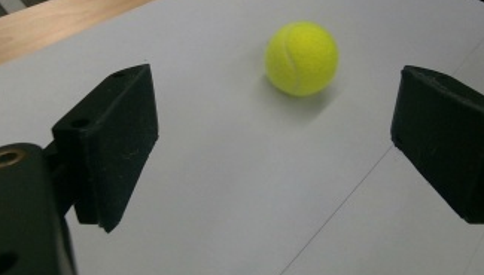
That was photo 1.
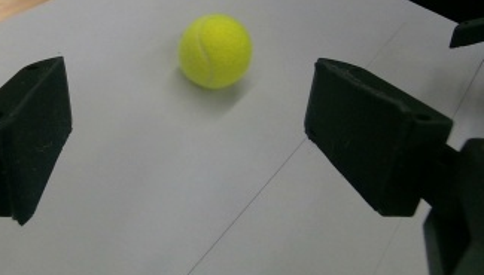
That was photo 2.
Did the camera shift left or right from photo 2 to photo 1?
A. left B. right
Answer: A. left
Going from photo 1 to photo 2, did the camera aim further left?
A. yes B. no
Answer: B. no
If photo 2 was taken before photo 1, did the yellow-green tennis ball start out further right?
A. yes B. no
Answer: B. no
